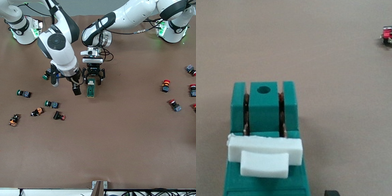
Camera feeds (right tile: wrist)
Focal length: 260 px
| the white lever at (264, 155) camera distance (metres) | 0.127 |
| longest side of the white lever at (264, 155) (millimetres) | 37 |
